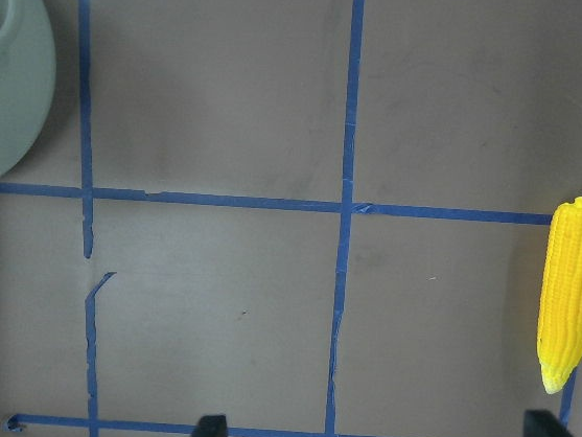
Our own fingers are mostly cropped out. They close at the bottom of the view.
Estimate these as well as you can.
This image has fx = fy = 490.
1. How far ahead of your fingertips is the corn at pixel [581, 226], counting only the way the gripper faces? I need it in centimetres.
26cm
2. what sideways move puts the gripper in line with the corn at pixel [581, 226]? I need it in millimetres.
right by 195mm
